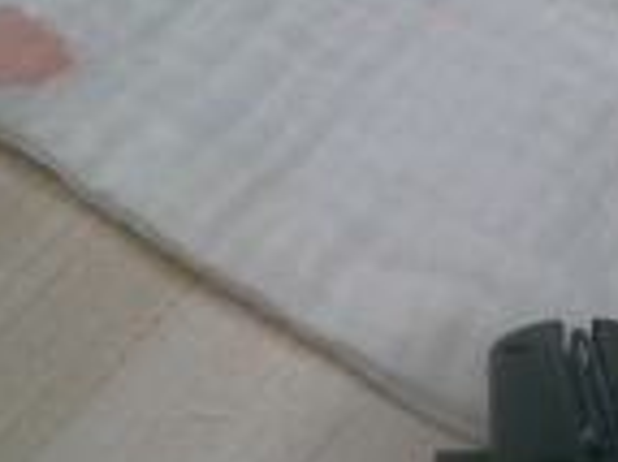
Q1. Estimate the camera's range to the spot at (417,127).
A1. 0.132 meters

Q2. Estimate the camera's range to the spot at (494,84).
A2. 0.136 meters

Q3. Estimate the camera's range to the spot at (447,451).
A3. 0.099 meters

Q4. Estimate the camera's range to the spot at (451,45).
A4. 0.140 meters

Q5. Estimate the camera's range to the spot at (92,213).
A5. 0.126 meters

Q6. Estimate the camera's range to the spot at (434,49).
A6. 0.139 meters

